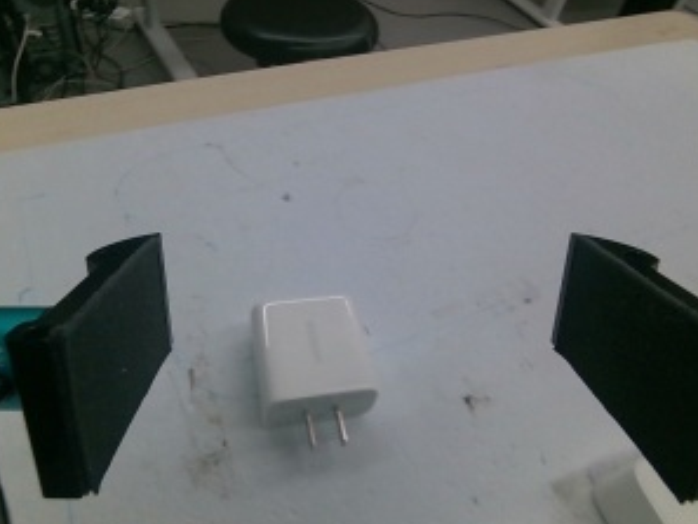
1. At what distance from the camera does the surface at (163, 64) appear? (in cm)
158.2 centimeters
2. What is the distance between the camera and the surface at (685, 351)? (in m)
0.074 meters
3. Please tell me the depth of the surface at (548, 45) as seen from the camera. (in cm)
51.6 centimeters
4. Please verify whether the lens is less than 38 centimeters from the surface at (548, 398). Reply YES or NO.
YES
